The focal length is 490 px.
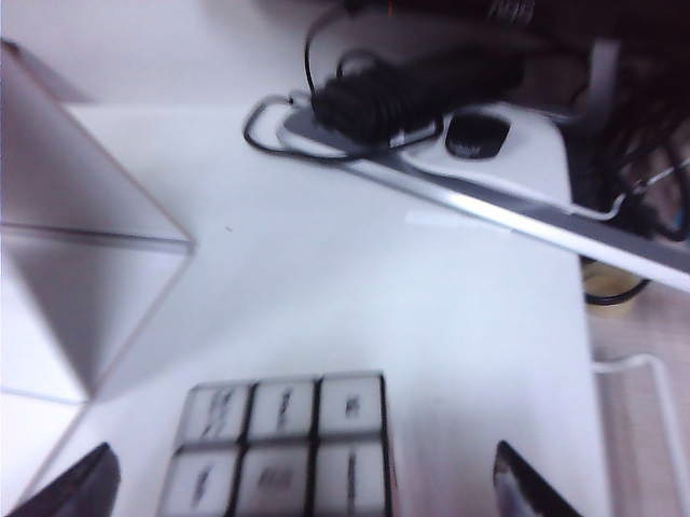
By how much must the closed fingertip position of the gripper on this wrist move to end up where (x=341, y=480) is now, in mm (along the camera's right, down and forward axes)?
(6, 18, 26)

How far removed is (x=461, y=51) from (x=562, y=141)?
11.5cm

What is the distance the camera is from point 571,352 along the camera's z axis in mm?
205

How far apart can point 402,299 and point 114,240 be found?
0.579 ft

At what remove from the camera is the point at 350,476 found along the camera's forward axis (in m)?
0.122

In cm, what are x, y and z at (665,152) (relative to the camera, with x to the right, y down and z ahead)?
(19.9, -6.6, 31.2)

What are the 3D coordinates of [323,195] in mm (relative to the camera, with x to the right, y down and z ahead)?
(-17, -39, 308)

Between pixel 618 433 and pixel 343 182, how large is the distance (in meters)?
0.203

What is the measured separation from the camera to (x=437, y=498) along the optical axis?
0.559 ft

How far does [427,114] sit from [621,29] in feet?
0.408

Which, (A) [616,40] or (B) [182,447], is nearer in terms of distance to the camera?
(B) [182,447]

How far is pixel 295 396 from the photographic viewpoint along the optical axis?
0.460 feet

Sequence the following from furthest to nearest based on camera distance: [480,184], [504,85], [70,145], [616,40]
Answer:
[504,85], [480,184], [616,40], [70,145]

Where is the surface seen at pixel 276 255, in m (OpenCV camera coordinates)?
(-0.042, -0.001, 0.272)

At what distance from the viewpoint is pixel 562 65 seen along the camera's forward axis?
380 millimetres

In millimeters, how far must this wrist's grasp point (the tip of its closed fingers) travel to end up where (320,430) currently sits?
37

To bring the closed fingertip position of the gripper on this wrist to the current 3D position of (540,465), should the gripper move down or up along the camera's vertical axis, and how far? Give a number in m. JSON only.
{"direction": "down", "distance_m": 0.037}

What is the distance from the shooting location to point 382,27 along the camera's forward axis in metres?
0.411

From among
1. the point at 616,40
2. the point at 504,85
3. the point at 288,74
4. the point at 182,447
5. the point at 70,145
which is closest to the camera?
the point at 182,447

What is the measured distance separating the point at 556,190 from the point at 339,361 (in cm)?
15.8

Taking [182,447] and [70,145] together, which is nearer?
[182,447]

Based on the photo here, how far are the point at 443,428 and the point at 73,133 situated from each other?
191 mm

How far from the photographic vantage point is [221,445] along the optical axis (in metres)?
0.132

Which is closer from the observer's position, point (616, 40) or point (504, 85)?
point (616, 40)

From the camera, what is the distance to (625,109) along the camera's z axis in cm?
34.9

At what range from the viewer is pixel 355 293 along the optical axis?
24.4 cm

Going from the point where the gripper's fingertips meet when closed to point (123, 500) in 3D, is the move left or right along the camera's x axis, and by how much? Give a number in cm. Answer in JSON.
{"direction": "left", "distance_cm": 7.6}
